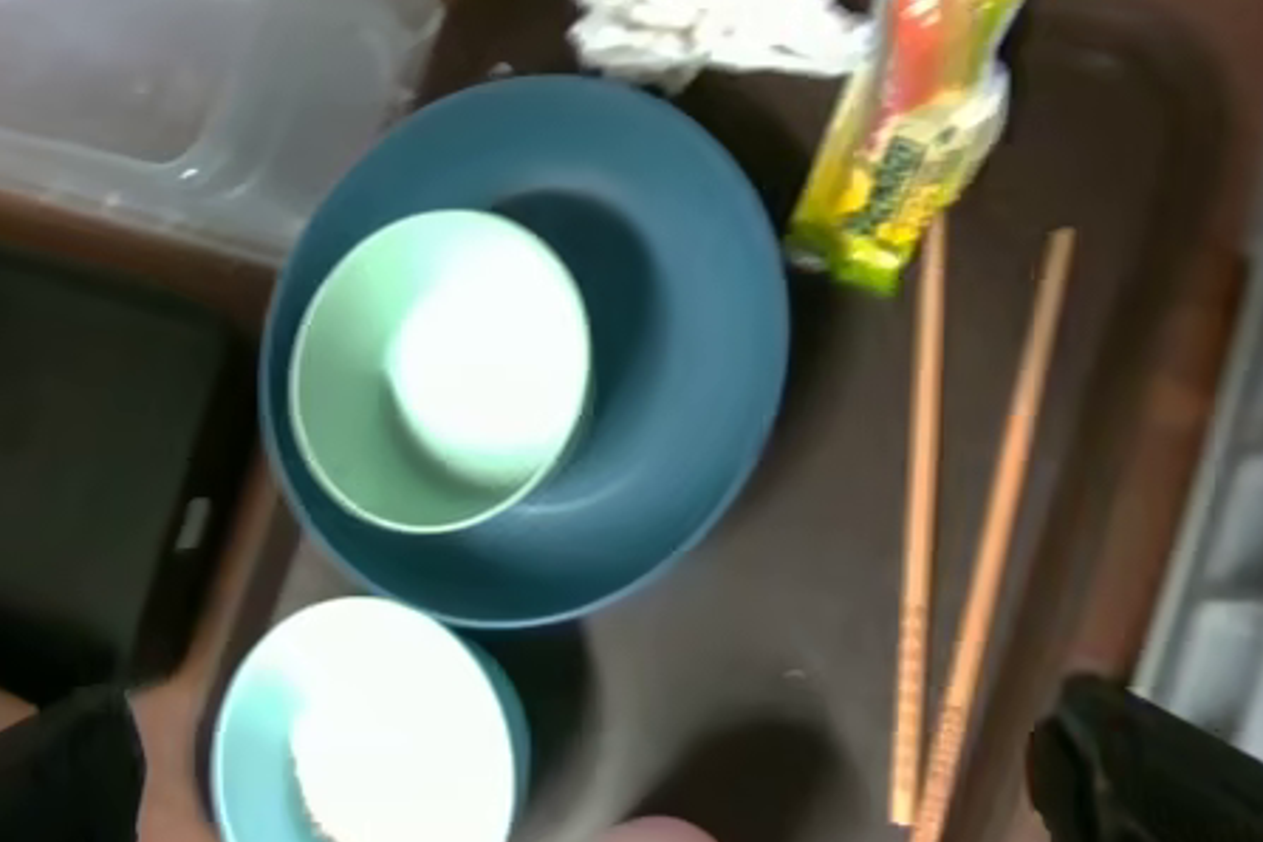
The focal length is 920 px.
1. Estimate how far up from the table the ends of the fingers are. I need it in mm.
242
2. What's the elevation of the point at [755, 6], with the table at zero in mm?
28
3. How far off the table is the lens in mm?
336
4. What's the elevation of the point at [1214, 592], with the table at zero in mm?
56
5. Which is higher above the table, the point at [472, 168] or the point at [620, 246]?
point at [472, 168]
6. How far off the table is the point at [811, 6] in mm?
30
